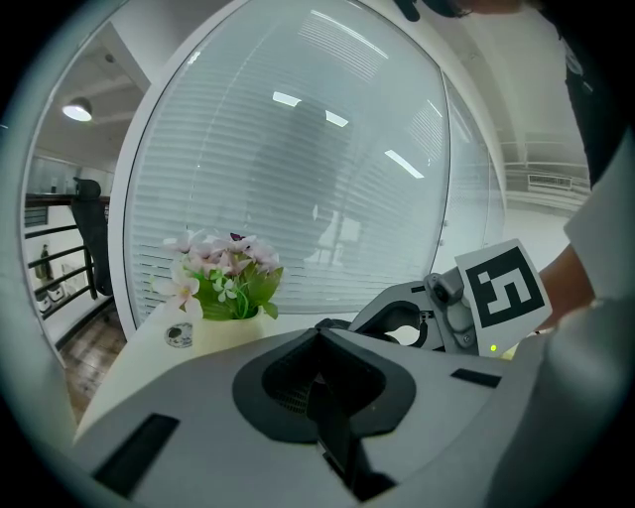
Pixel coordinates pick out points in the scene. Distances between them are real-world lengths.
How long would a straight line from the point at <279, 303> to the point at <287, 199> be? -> Best guess: 26.7 centimeters.
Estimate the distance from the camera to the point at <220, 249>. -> About 19.5 centimeters from the camera.
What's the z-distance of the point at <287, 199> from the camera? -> About 33.5 centimeters.
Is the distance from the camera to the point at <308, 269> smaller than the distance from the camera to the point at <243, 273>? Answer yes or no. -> No.
